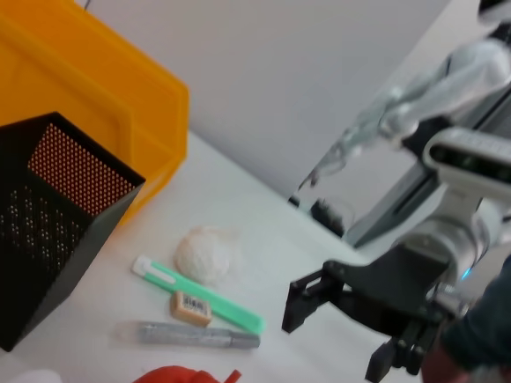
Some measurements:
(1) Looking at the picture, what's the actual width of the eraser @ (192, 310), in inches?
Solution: 0.9 in
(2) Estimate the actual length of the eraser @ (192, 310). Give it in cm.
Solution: 3.5 cm
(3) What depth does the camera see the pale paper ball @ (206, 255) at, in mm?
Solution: 461 mm
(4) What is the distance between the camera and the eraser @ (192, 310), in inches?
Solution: 16.9 in
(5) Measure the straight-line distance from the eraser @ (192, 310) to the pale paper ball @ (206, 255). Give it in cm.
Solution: 5.3 cm
